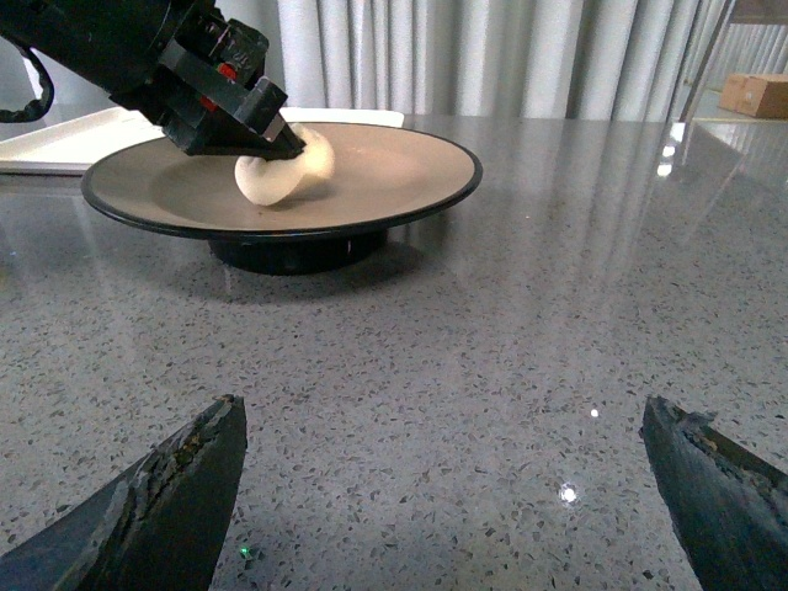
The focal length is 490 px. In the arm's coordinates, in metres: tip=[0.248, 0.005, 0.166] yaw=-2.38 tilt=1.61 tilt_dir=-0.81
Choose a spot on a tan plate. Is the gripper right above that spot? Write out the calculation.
Tan plate: pixel (398, 175)
Where the gripper would land: (429, 577)
Gap right in the image ≈ -0.007 m
Gap up in the image ≈ 0.255 m
Image right, in the arm's axes = (cos(yaw), sin(yaw)) = (cos(-2.38), sin(-2.38)) = (-0.724, -0.690)
Image up, in the arm's axes = (-sin(yaw), cos(yaw)) = (0.690, -0.724)
Move = gap right × image right + gap up × image up = -0.007 × (-0.724, -0.690) + 0.255 × (0.690, -0.724) = (0.181, -0.180) m
Goal = tip + move = (0.248, 0.005) + (0.181, -0.180) = (0.429, -0.175) m
Distance to move = √(0.181² + (-0.180)²) = 0.255 m
Lined up (within 0.02 m)? 0.255 ≥ 0.02, so no
